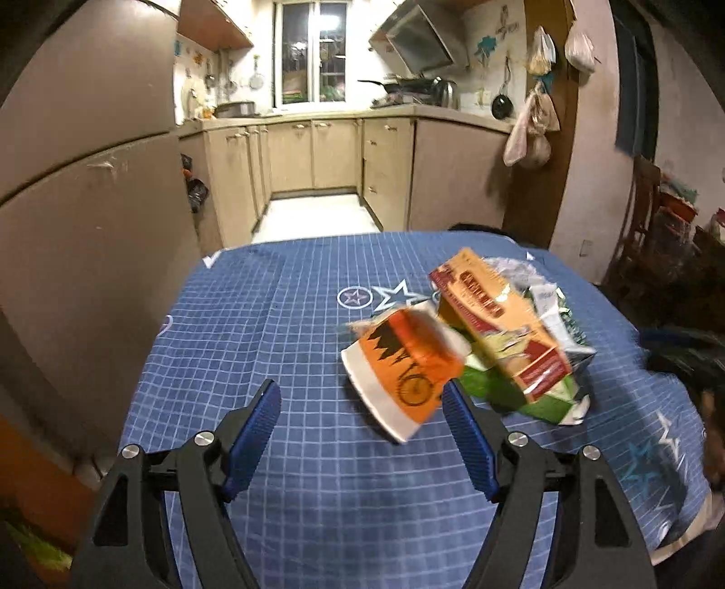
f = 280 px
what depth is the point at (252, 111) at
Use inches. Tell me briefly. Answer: In camera coordinates, the point at (252, 111) has a depth of 69.9 in.
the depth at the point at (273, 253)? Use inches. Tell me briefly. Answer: The estimated depth of the point at (273, 253) from the camera is 16.3 in.
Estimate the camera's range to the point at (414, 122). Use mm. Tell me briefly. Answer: Along the camera's viewing axis, the point at (414, 122) is 901 mm out.
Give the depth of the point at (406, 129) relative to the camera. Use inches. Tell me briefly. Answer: From the viewpoint of this photo, the point at (406, 129) is 38.2 in away.
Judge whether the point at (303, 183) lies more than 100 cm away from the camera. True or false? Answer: True.
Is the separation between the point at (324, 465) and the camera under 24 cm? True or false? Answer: True.
